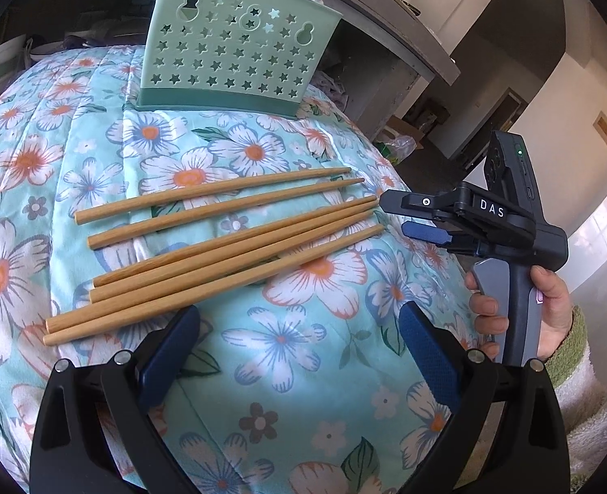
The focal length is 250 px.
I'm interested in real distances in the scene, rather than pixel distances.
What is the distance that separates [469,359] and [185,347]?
106 millimetres

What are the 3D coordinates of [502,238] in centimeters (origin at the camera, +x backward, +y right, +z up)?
(-14.4, 15.0, 0.4)

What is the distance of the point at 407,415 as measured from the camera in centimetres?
10.9

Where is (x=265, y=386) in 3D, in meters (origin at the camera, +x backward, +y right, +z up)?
(-0.095, -0.016, -0.060)

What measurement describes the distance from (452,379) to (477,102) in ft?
16.719

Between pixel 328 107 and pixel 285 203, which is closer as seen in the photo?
pixel 285 203

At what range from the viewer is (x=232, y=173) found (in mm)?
162

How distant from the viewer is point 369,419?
0.102 metres

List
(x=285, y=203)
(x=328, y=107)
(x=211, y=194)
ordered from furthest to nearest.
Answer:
(x=328, y=107)
(x=285, y=203)
(x=211, y=194)

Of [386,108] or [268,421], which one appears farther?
[386,108]

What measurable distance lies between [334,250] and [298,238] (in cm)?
2.6

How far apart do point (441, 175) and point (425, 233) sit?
10.156ft

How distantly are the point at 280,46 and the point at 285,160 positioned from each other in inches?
4.79

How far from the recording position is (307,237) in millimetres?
157

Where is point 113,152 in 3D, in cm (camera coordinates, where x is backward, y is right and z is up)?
(-12.7, -13.2, 6.4)

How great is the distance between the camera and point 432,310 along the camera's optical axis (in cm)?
17.8

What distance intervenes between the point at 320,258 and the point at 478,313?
0.148m

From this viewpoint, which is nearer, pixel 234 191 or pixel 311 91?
pixel 234 191

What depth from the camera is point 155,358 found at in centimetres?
6.7

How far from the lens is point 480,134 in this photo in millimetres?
3531

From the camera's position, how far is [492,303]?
157mm

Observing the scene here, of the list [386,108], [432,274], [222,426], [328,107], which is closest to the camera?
[222,426]

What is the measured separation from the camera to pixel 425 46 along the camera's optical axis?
1.387 ft
